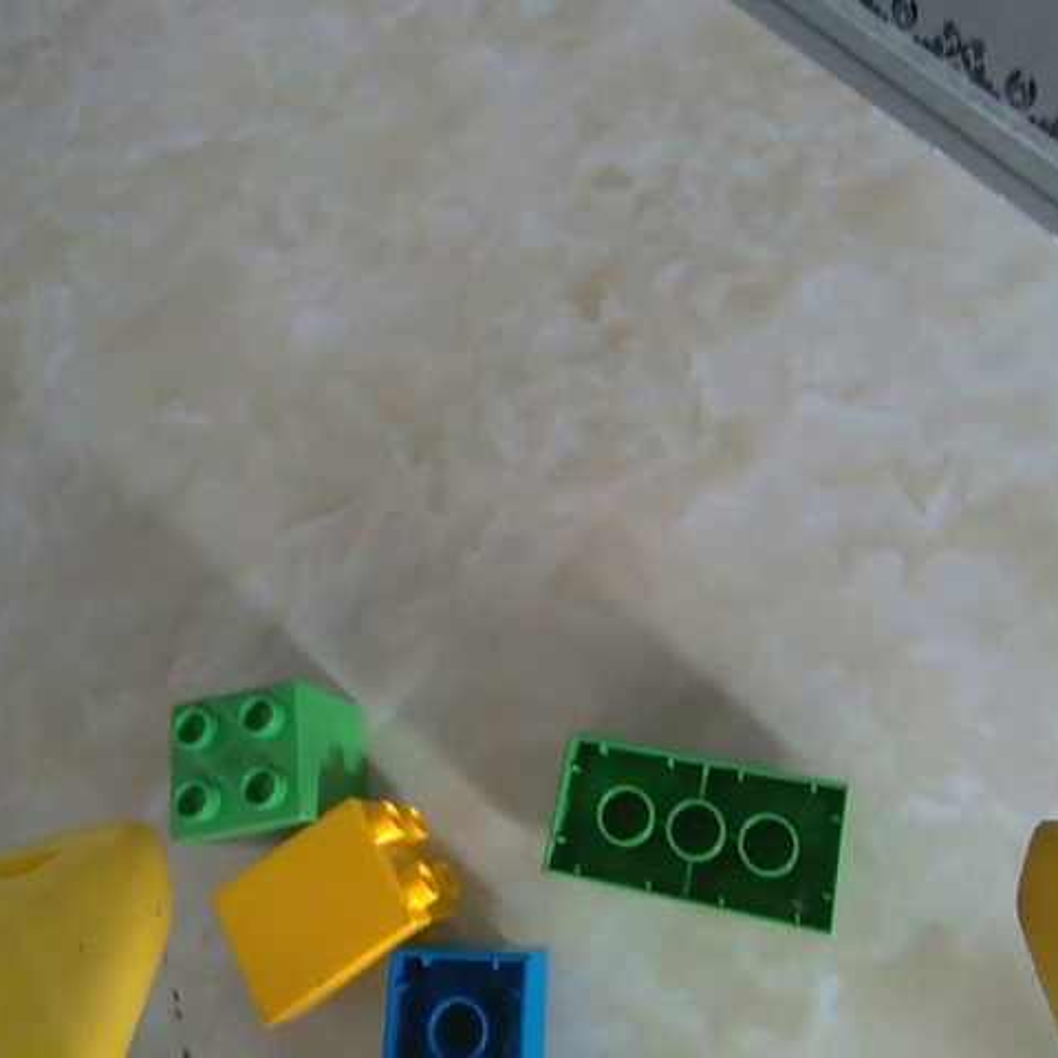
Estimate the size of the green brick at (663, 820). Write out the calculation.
Actual span: about 6.3 cm
Edge pixels: (558, 798), (838, 858)
Span in the image = sqrt((838 - 558)^2 + (858 - 798)^2) = 286 px
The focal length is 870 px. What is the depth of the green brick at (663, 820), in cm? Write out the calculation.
Depth = focal length * actual span / span in the image = 870 * 6.3 / 286 = 19.2 cm
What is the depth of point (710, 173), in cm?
28.2
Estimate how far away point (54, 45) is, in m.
0.36
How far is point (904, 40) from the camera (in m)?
0.34
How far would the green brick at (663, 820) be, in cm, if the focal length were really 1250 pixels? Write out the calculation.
Depth = focal length * actual span / span in the image = 1250 * 6.3 / 286 = 27.5 cm
